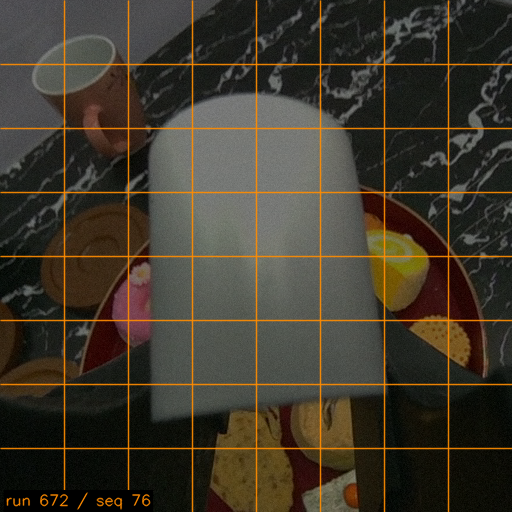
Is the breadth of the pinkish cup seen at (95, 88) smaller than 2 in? no
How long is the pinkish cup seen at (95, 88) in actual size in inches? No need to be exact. 5
